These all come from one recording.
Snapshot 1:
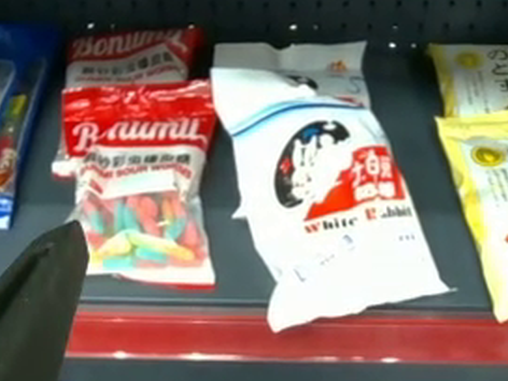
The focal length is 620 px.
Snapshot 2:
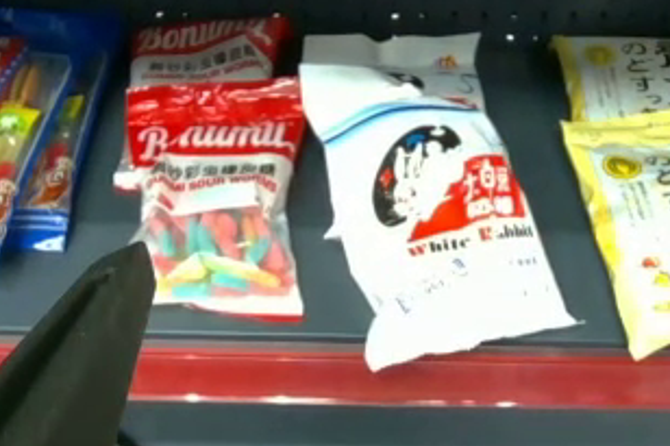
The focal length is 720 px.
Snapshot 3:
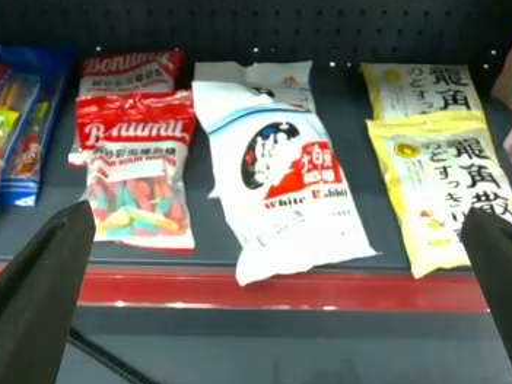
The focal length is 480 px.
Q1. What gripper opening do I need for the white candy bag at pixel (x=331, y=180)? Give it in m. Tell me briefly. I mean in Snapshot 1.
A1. Just about 0.116 m.

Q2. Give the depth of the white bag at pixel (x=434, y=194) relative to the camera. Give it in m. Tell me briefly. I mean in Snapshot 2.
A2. Approximately 0.450 m.

